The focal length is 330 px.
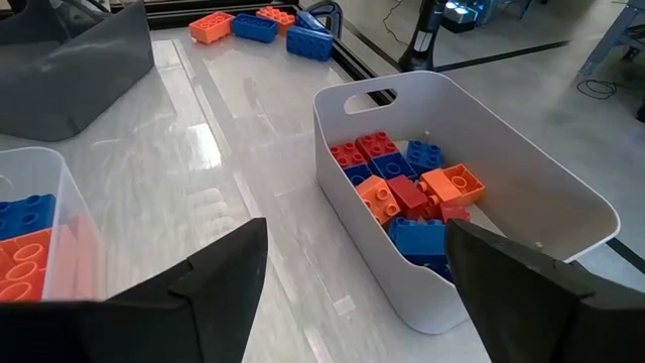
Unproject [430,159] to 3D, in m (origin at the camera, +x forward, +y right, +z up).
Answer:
(0.307, 0.103, 0.019)

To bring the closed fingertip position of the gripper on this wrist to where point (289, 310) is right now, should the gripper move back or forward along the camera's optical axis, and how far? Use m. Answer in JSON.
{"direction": "forward", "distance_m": 0.118}

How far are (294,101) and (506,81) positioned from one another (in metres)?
2.303

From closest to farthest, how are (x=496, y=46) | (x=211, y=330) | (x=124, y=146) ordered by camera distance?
(x=211, y=330)
(x=124, y=146)
(x=496, y=46)

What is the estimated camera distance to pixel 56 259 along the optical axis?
0.531 ft

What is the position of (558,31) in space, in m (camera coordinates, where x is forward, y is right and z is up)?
(2.907, 2.135, 1.337)

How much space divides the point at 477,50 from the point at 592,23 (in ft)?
5.289

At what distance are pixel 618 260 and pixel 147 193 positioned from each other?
1.698 meters

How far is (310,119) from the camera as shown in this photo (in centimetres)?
37.6

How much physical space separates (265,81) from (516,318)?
0.403 metres

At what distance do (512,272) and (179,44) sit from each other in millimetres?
518

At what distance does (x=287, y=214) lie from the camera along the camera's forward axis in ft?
0.930

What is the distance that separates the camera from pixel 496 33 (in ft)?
9.067

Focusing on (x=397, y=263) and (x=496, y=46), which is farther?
(x=496, y=46)

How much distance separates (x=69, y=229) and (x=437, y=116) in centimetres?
30.4

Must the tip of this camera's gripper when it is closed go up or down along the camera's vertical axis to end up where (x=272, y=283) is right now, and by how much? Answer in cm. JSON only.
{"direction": "down", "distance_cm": 5.7}

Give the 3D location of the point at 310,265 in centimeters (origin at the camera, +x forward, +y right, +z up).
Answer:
(25.1, -0.8, -6.5)

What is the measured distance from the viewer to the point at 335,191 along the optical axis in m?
0.269

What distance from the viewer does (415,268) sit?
7.13 inches

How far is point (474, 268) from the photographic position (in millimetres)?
88

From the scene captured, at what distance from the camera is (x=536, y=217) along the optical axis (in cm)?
25.1

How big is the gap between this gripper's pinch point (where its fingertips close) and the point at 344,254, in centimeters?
15.7

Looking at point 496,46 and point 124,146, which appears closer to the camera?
point 124,146

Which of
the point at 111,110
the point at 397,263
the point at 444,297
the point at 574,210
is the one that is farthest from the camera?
the point at 111,110

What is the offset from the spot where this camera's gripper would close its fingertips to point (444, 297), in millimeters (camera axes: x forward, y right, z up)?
(63, 55, -44)

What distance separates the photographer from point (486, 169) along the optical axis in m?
0.283

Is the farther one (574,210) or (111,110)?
(111,110)
